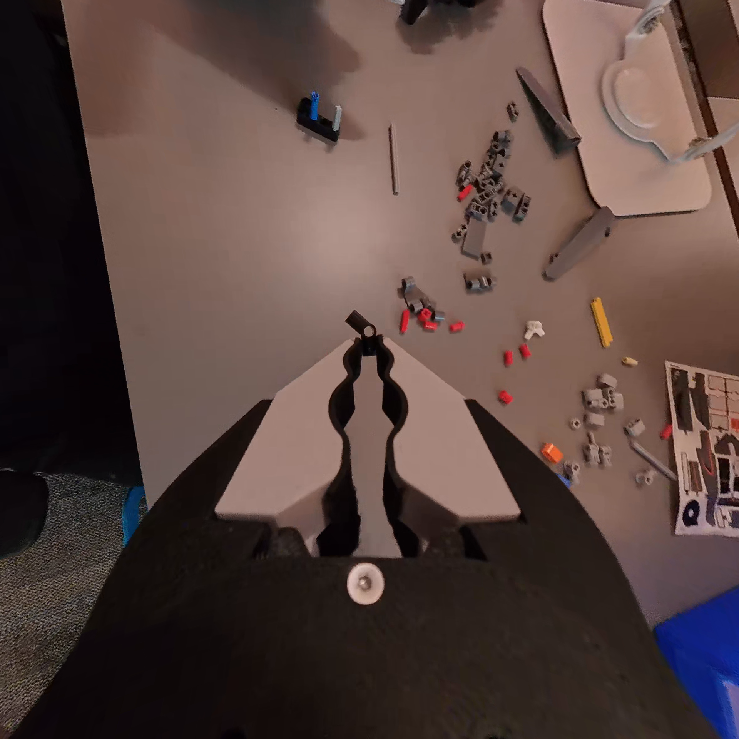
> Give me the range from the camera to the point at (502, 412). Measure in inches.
About 9.4 inches.
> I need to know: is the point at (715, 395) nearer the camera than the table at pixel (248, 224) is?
Nope
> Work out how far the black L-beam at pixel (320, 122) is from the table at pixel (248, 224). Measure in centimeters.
About 9.2 centimeters.
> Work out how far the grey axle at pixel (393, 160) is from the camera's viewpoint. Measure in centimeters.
It's roughly 23.5 centimeters from the lens.
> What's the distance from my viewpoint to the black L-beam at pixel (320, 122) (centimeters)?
22.0 centimeters, roughly.
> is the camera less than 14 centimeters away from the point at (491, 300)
Nope
